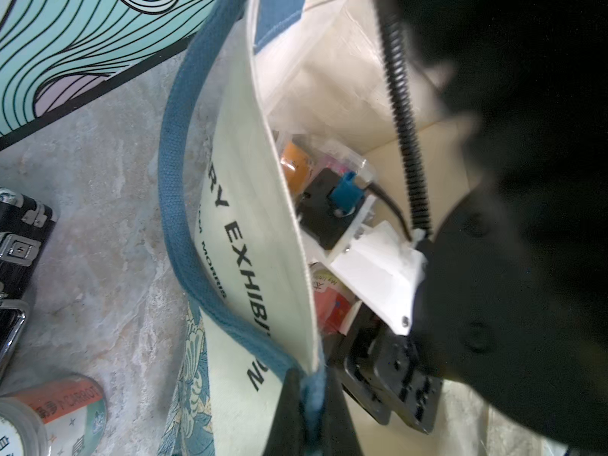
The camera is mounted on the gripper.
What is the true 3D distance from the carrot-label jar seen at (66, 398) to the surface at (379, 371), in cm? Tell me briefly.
Close to 27.6 cm.
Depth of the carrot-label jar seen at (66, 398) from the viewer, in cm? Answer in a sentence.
It's about 22.6 cm away.
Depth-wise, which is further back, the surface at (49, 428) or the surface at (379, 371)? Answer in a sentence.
The surface at (49, 428) is deeper.
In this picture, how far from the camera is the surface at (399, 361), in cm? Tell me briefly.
Approximately 14.1 cm.
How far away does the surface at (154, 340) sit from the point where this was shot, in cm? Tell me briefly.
Somewhere near 28.1 cm.
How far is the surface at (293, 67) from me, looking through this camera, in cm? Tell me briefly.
Estimated at 19.5 cm.
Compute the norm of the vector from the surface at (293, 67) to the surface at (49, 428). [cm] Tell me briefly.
Just about 32.2 cm.
